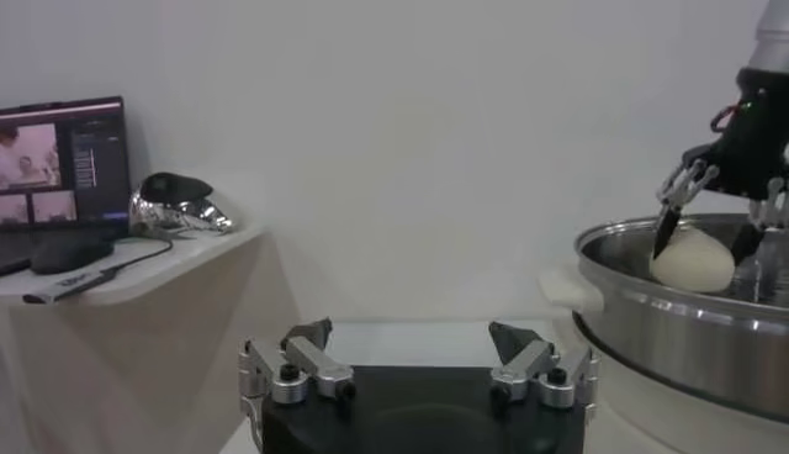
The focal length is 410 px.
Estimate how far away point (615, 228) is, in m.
0.46
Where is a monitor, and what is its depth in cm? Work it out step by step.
Position in the image: (64, 159)
Edge pixels: (60, 103), (66, 226)
Apparent span = √((66 - 60)² + (226 - 103)²) = 123 px
Physical span ≈ 23.5 cm
Depth = focal length · physical span / apparent span = 410 · 23.5 / 123 = 78.3 cm
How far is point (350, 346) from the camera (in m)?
0.69
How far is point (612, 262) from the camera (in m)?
0.45
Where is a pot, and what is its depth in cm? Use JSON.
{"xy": [705, 342], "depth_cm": 26.0}
